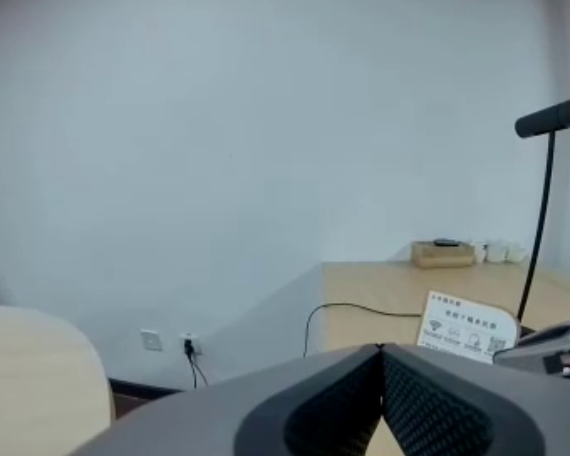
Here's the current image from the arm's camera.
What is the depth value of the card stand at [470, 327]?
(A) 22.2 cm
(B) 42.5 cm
(A)

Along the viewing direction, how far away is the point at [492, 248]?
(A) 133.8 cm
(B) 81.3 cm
(B)

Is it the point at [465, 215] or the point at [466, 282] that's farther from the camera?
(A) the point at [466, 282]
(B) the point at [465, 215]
(B)

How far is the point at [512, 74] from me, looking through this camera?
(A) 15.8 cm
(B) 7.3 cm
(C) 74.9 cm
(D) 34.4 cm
(C)

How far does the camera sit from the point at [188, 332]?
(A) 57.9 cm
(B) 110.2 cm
(B)

